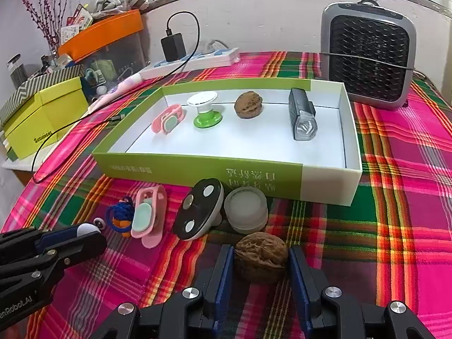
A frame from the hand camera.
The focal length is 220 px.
### Which way, left or right, should the walnut at (261, 255) be dragged across the image to reach the grey heater at (367, 42)?
Right.

### The walnut at (261, 255) doesn't move, so does the grey heater at (367, 42) have to travel farther from the camera or closer to the camera to get to it?
Closer.

### Tell me whether the walnut at (261, 255) needs to go down or up in the image to reach the grey heater at (367, 42).
Up.

### Is the walnut at (261, 255) narrow enough to fit between the fingers when they open to 2.1 inches? (yes/no)
Yes.

